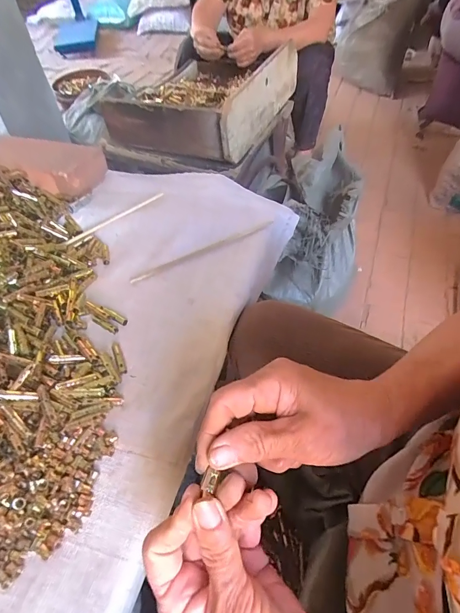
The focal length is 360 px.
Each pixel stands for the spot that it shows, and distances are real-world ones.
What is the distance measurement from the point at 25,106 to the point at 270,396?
85.9 cm

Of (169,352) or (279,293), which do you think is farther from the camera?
(279,293)

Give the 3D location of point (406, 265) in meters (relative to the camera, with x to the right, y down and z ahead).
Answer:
(0.605, -0.139, 1.230)

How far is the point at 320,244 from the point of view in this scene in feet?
2.489

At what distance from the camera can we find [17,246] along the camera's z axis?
475 mm

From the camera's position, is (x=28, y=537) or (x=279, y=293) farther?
(x=279, y=293)

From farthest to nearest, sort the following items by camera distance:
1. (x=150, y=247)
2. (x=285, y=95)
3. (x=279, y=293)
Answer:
(x=285, y=95), (x=279, y=293), (x=150, y=247)

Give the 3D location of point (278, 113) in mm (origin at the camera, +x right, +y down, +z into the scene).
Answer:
(143, -571, 1062)

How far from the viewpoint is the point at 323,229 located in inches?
28.41

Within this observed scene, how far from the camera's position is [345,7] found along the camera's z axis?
2.136 m

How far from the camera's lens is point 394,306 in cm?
115.3

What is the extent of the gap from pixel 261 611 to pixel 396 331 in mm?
1038

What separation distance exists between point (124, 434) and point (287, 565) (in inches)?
12.02

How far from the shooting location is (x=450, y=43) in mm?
1387

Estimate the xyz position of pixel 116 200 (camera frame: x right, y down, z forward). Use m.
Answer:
(-0.185, -0.172, 0.585)

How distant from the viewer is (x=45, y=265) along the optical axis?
18.66 inches

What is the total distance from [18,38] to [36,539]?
33.49 inches

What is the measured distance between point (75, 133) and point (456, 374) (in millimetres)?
1478

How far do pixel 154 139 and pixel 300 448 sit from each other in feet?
2.955

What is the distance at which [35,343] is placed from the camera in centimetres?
41.0

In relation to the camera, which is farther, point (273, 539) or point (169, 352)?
point (273, 539)

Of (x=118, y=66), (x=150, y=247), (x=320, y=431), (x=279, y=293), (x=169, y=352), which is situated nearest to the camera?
(x=320, y=431)

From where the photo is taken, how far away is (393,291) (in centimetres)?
117.9
